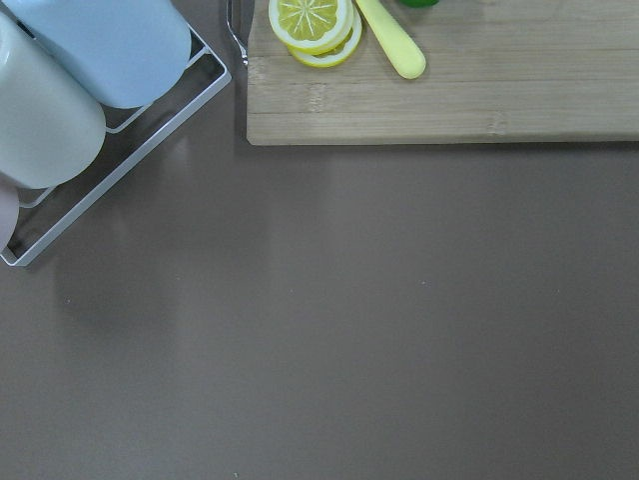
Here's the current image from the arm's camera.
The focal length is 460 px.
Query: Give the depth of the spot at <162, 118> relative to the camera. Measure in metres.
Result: ~0.37 m
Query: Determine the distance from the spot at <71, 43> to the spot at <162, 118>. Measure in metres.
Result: ~0.13 m
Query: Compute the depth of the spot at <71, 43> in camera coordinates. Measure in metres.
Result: ~0.24 m
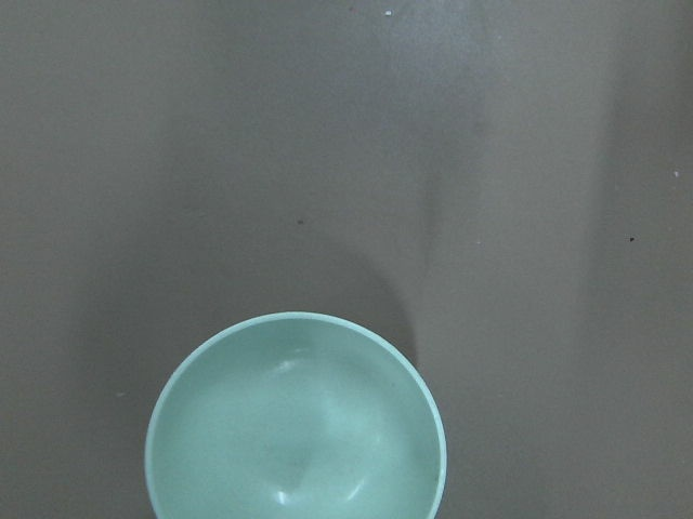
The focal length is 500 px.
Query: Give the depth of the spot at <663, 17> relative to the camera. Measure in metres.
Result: ~0.27 m
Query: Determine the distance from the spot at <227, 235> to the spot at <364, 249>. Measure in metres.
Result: ~0.08 m
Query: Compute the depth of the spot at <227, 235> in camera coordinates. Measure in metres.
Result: ~0.28 m
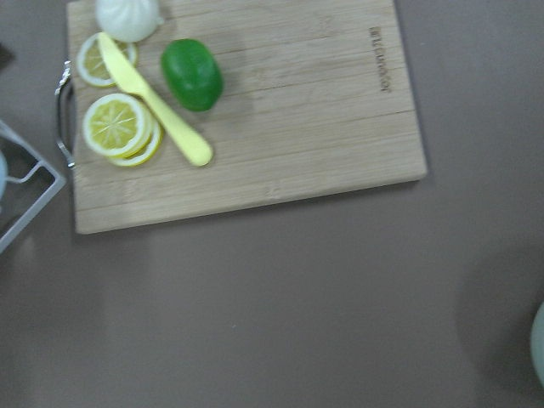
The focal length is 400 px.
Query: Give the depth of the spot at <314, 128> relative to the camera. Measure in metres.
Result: ~0.39 m
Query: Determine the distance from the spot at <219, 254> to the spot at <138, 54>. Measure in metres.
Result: ~0.22 m
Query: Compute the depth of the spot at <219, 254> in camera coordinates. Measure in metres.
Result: ~0.38 m
